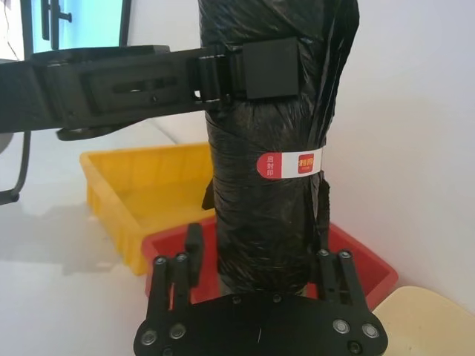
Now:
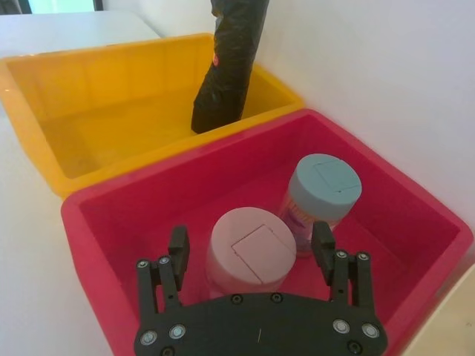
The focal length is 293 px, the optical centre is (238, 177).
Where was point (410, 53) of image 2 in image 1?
[347, 163]
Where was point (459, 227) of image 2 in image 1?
[389, 270]
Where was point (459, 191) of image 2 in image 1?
[386, 248]
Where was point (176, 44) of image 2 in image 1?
[193, 147]
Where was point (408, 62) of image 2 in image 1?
[347, 168]
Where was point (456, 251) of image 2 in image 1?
[386, 284]
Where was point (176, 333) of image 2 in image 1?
on the gripper
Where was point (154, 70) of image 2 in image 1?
[176, 164]
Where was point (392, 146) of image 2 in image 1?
[343, 220]
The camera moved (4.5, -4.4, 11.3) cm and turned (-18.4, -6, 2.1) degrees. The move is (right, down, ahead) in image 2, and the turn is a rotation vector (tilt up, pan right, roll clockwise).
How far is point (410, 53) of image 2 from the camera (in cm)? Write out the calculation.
Match in image 1: (347, 163)
Lens distortion: small
With the camera's turn undone = (347, 163) rotated by (18.4, 6, -2.1) degrees = (391, 55)
Parallax in x = 391 - 410 = -19 px
Pixels from centre = 391 - 238 = 153 px
Depth = (focal length * move right - pixels from centre * move ahead) / parallax = (293 * 4.5 - 153 * 11.3) / (-19) = (1318.5 - 1728.9) / (-19) = -410.4 / (-19) = 21.6 cm
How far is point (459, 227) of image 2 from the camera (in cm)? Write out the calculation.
Match in image 1: (389, 270)
Lens distortion: small
With the camera's turn undone = (389, 270) rotated by (18.4, 6, -2.1) degrees = (424, 169)
Parallax in y = 169 - 227 = -58 px
Pixels from centre = 169 - 177 = -8 px
Depth = (focal length * move down - pixels from centre * move ahead) / parallax = (293 * (-4.4) - (-8) * 11.3) / (-58) = (-1289.2 - (-90.4)) / (-58) = -1198.8 / (-58) = 20.7 cm
